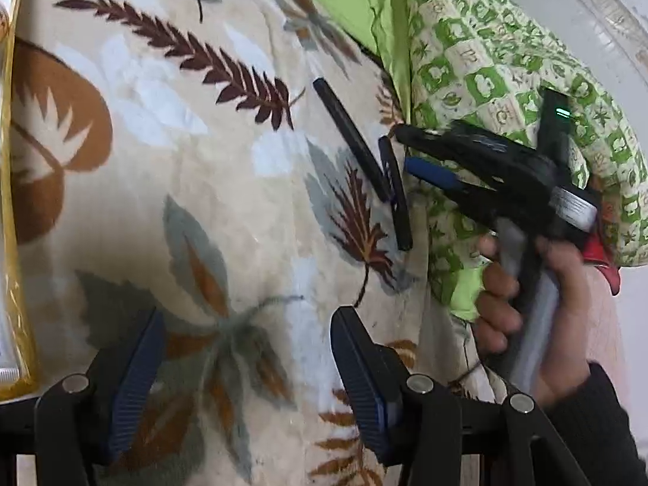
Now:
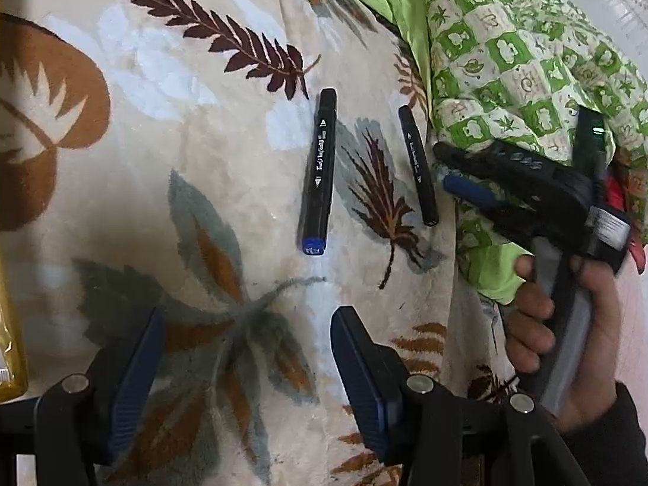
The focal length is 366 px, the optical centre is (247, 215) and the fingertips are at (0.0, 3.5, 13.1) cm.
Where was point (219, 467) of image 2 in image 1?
[205, 466]
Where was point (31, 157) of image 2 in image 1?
[40, 177]
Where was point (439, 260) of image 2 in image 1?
[412, 282]
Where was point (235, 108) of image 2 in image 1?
[224, 138]
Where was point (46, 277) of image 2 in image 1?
[53, 287]
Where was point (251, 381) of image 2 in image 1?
[235, 387]
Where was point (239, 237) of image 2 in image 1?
[225, 257]
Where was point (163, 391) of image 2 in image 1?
[156, 394]
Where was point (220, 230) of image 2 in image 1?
[208, 250]
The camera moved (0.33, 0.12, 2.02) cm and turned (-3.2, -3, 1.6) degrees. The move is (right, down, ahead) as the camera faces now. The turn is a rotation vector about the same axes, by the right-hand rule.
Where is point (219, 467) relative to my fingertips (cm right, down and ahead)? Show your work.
In image 1: (205, 466)
Lens distortion: large, but it has little effect on this depth
Without the rotation = (205, 466) rotated by (3.2, 3, -1.6) degrees = (232, 437)
Disparity in y = 437 − 467 = -30 px
Pixels from centre = 437 − 215 = 222 px
Depth = (focal length × move down − pixels from centre × move ahead) / disparity = (366 × 0.12 − 222 × 2.02) / (-30) = (43.92 − 448.44) / (-30) = -404.52 / (-30) = 13.5 cm
Right of the camera ≈ -1.3 cm
Down from the camera ≈ 11.3 cm
From the fingertips = (right, down, depth) − fingertips = (-1.3, 11.3, 13.5) − (0.0, 3.5, 13.1) = (-1.3, 7.8, 0.4) cm
Between the fingers? no
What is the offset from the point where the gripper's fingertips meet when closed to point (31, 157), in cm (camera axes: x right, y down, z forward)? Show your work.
In image 1: (40, 177)
Lens distortion: too large to triangulate
Depth by eye ≈ 14.6 cm
Right of the camera ≈ -9.9 cm
Down from the camera ≈ -2.7 cm
From the fingertips = (right, down, depth) − fingertips = (-9.9, -2.7, 14.6) − (0.0, 3.5, 13.1) = (-9.9, -6.2, 1.5) cm
Between the fingers? no
